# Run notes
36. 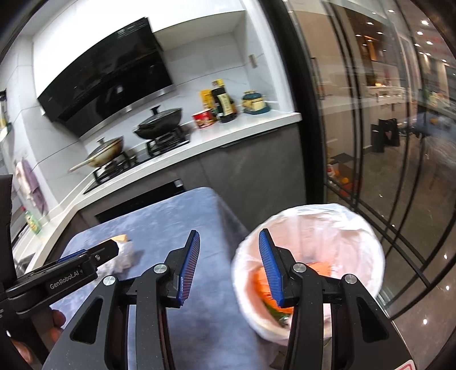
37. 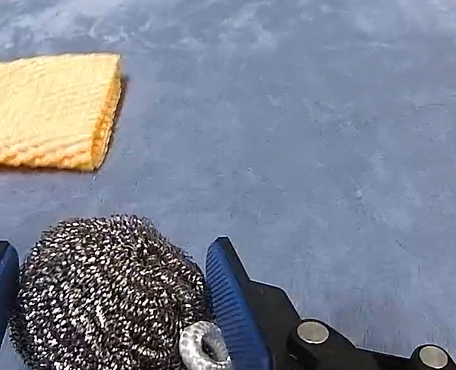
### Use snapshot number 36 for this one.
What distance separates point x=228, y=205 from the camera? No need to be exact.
Its depth is about 94 cm.

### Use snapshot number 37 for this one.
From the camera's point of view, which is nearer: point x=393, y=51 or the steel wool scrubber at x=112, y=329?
The steel wool scrubber at x=112, y=329 is nearer.

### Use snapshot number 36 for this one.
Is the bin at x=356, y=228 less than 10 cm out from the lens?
No.

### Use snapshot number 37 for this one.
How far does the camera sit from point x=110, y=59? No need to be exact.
21 cm.

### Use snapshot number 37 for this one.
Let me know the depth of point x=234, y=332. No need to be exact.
Point x=234, y=332 sits about 9 cm away.

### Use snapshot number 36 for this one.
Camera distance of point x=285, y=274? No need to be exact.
Looks like 7 cm.

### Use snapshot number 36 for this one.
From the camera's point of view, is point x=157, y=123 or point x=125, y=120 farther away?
That would be point x=125, y=120.

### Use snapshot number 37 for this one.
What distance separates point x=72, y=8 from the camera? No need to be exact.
Roughly 29 cm from the viewpoint.

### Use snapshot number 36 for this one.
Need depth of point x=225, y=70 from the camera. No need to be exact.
About 108 cm.

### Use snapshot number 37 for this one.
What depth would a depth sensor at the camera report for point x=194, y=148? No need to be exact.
Maybe 19 cm.

